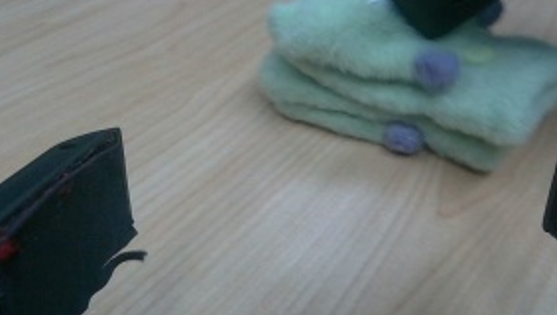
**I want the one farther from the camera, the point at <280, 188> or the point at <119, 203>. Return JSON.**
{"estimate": "point at <280, 188>"}

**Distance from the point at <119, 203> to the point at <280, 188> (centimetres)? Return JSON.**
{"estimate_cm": 9}

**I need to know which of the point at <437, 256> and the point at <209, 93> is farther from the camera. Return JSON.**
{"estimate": "point at <209, 93>"}

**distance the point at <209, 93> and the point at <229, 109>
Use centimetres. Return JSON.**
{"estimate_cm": 2}

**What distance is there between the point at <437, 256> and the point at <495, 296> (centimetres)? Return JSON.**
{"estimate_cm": 2}

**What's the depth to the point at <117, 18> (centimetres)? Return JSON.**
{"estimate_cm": 29}

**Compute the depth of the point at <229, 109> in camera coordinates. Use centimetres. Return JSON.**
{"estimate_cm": 20}

